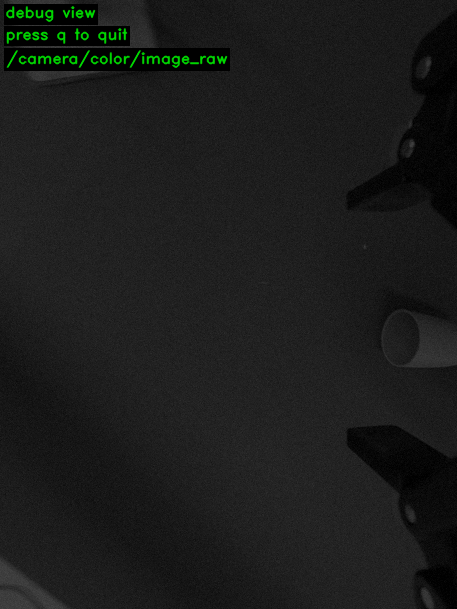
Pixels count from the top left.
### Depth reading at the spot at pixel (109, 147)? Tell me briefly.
About 47.9 cm.

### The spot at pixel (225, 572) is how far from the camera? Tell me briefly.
I'd estimate 52.4 cm.

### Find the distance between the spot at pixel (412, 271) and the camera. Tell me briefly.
That's 55.3 cm.

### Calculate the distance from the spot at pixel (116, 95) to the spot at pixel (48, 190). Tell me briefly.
That's roughly 15.3 cm.

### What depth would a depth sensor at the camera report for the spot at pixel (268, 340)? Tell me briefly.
Maybe 52.2 cm.

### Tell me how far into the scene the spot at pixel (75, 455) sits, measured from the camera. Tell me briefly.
48.7 cm, roughly.

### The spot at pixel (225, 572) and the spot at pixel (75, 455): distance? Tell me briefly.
Somewhere around 27.4 cm.

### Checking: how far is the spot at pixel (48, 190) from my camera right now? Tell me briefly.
It's roughly 46.9 cm from the lens.

